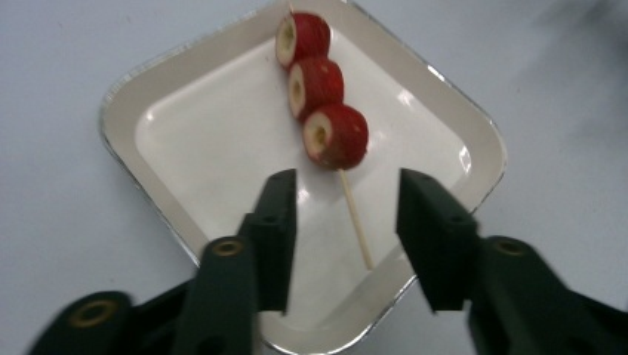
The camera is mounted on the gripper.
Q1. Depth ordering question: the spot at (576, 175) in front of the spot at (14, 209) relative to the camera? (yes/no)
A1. no

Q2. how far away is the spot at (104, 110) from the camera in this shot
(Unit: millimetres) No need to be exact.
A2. 136

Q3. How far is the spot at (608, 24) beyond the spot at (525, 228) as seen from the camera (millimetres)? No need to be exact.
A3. 79

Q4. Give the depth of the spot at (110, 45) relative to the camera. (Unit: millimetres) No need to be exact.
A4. 173

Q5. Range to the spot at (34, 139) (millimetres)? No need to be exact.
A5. 147

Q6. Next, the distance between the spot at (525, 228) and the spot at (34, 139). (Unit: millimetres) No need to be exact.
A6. 240

